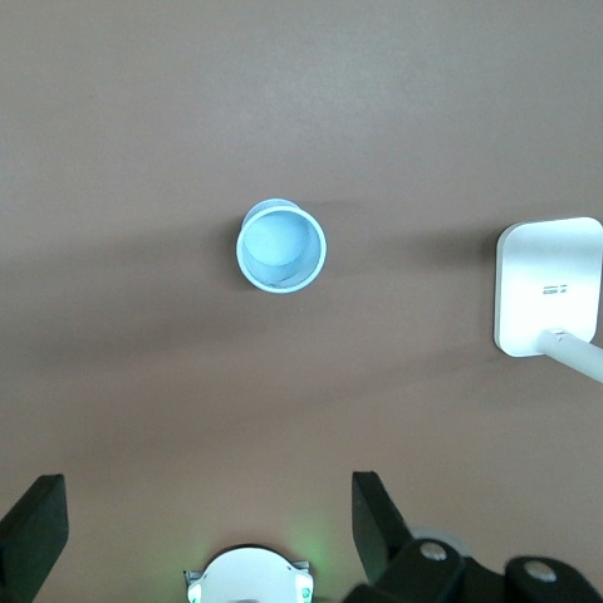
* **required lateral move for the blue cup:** Right.
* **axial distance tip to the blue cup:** 426 millimeters.
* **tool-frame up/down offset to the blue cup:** Up by 77 millimeters.
